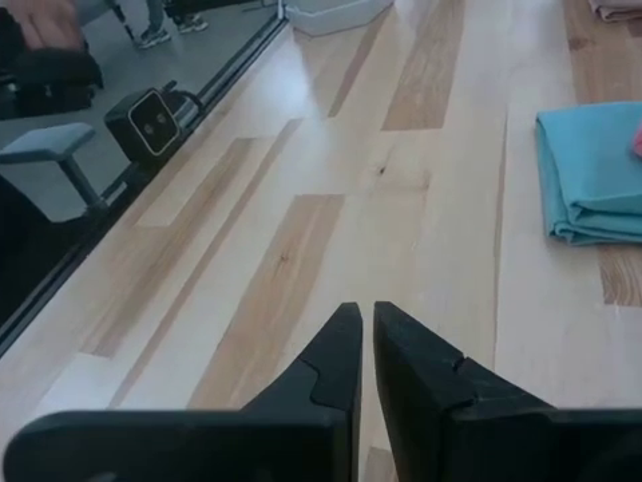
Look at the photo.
* **camera range to the spot at pixel x=575, y=176:** 0.217 meters
* **the spot at pixel x=623, y=218 distance from viewpoint:** 0.200 meters
* **the spot at pixel x=268, y=296 range from camera:** 0.242 meters
* **the spot at pixel x=605, y=139 or the spot at pixel x=340, y=119 in front:** the spot at pixel x=605, y=139
* **the spot at pixel x=332, y=339 range from camera:** 0.082 meters
* **the spot at pixel x=119, y=317 depth estimate:** 0.261 meters
